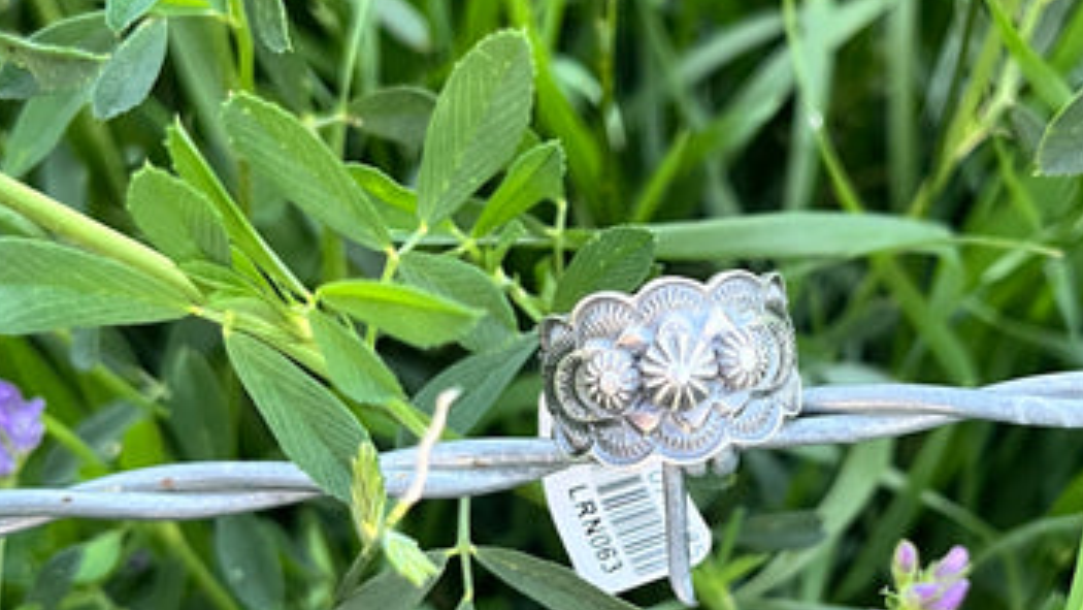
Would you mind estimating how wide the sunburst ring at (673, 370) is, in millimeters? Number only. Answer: 22
